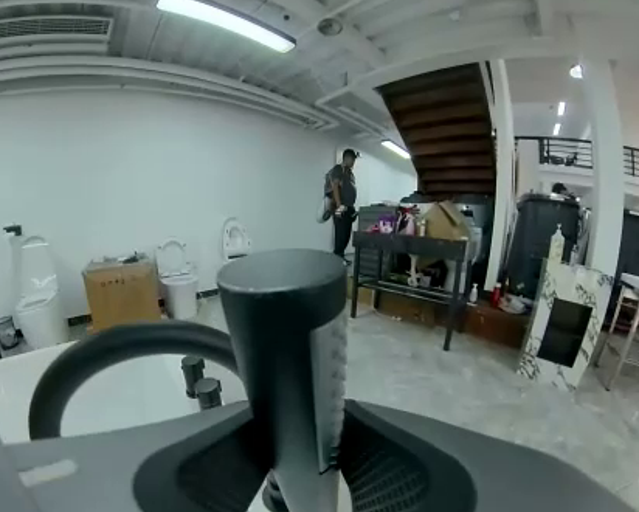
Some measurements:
Q: From the camera, how far is point <500, 379>, in cm? Reply in plain English.
A: Point <500, 379> is at a depth of 126 cm.
Q: Now determine: point <120, 211> or point <438, 349>, which is farther from the camera? Reply in plain English.
A: Between point <120, 211> and point <438, 349>, the object deeper in the scene is point <120, 211>.
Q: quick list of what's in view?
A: toilets, cardboard boxes, a person, a cluttered dark table, stairs, a black bin, bottles, a marble-patterned panel, a black curved pipe, a dark cylinder
Q: Camera-to-point <202, 245> range, in cm? Reply in plain English.
A: Along the camera's viewing axis, point <202, 245> is 278 cm out.
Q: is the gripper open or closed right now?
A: Can't tell for sure, since the dark cylinder in front hides where the jaws would meet.
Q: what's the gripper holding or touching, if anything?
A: It looks to be at a dark upright cylinder right in front of it, but I can't tell if it's actually gripping it.
Q: Which is nearer in depth, point <377, 87> or the black curved pipe located at <110, 349>? Reply in plain English.
A: The nearer to the camera, of point <377, 87> and the black curved pipe located at <110, 349>, is the black curved pipe located at <110, 349>.
